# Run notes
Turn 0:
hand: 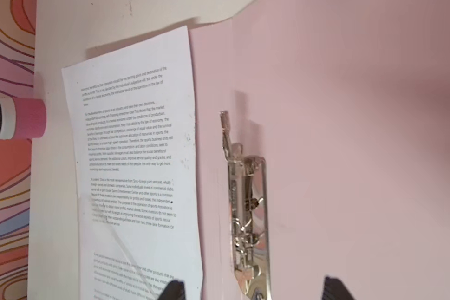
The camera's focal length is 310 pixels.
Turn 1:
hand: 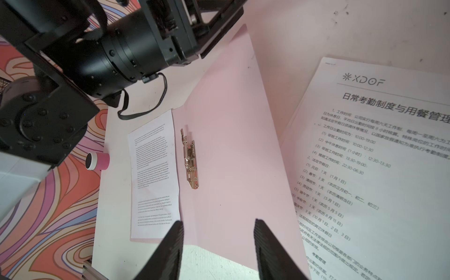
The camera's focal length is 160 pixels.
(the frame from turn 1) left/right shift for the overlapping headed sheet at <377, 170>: right by 20.3 cm
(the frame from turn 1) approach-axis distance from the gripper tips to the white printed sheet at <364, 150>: 11.3 cm
